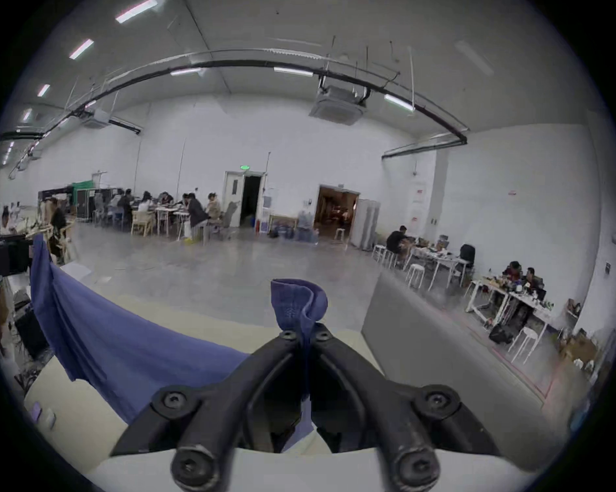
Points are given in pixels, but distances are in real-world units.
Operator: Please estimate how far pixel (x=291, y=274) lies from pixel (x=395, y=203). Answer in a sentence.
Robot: In the real scene, pixel (x=291, y=274) and pixel (x=395, y=203) are separated by 6.06m, point to point.
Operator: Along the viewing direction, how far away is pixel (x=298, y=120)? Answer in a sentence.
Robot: The camera sees pixel (x=298, y=120) at a depth of 5.95m.
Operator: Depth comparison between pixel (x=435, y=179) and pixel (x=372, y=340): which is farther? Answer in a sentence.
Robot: Of the two, pixel (x=435, y=179) and pixel (x=372, y=340), the farther is pixel (x=435, y=179).
